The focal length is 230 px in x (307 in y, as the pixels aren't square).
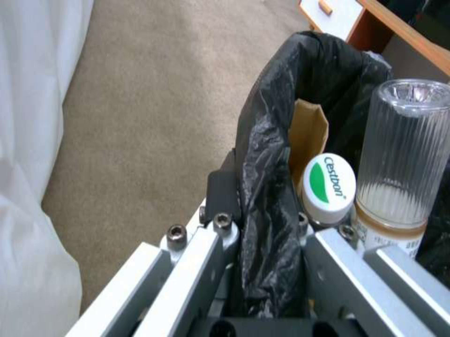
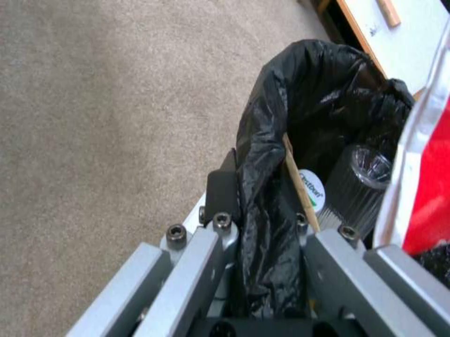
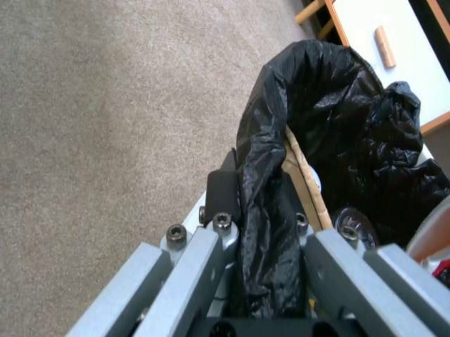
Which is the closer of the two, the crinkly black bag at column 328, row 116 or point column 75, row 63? The crinkly black bag at column 328, row 116.
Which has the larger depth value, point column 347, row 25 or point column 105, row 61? Point column 347, row 25.
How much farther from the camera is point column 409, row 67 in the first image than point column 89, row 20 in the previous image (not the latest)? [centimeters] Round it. 69 centimeters.
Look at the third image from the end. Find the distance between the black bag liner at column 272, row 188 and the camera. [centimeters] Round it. 10 centimeters.
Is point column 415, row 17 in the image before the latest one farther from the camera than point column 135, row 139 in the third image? Yes.
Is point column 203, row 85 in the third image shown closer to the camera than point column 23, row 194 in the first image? No.
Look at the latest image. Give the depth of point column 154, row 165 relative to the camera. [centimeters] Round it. 41 centimeters.
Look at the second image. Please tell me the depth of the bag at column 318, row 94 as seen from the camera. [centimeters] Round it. 16 centimeters.
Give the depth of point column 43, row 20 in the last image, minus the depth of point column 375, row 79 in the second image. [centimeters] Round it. 20 centimeters.
